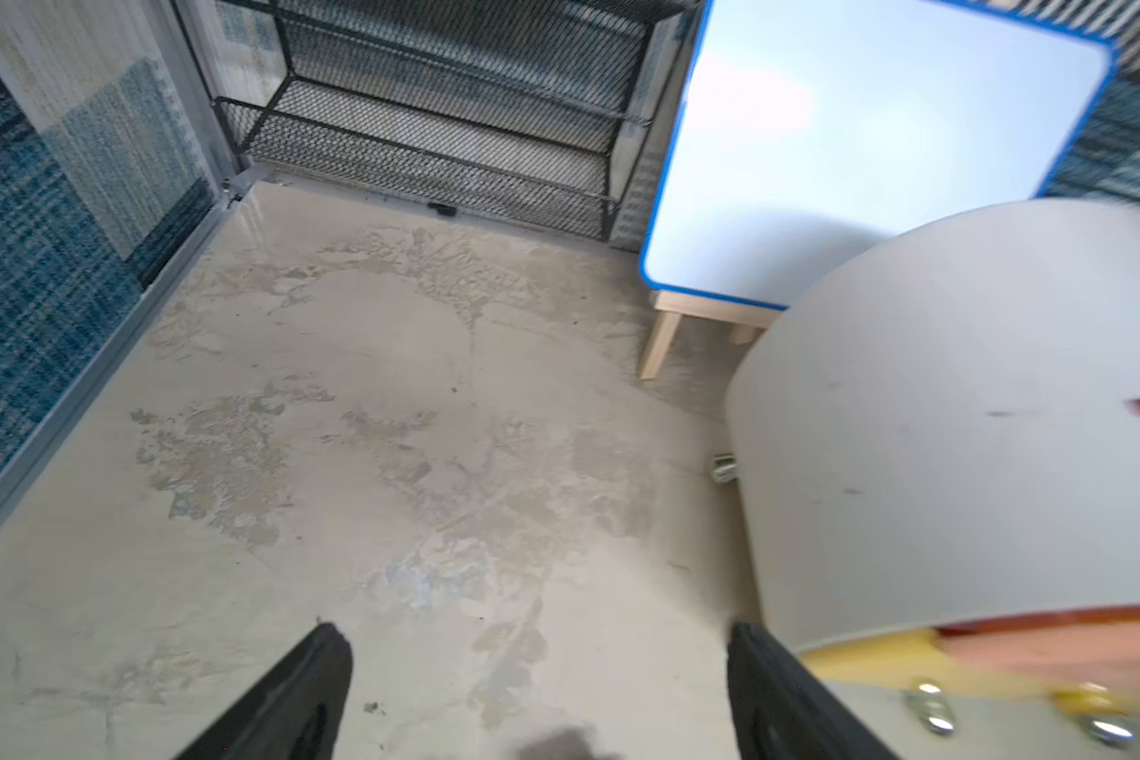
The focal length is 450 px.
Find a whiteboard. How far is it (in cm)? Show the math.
Location: (866, 118)
Edge pixels: (676, 124), (1044, 182)
Apparent span = √((1044 - 676)² + (182 - 124)²) = 373 px
True span ≈ 27.9 cm
Distance from the camera = focal length · true span / apparent span = 450 · 27.9 / 373 = 33.7 cm
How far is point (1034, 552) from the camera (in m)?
0.148
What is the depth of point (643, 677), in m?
0.290
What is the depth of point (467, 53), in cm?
41.6
